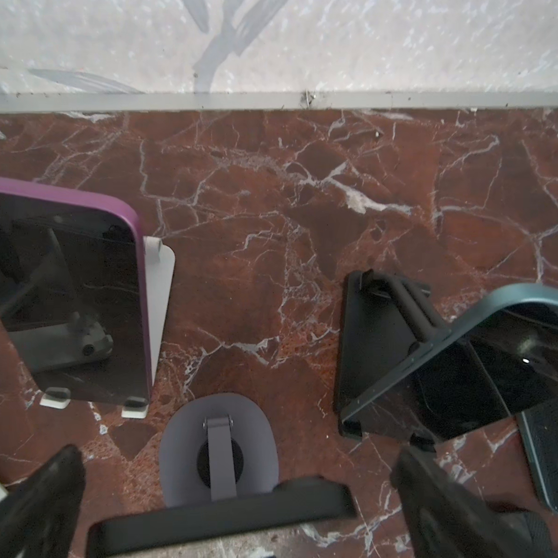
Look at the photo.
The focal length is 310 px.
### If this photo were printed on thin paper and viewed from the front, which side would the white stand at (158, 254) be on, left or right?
Left

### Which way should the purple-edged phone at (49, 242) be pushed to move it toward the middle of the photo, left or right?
Right

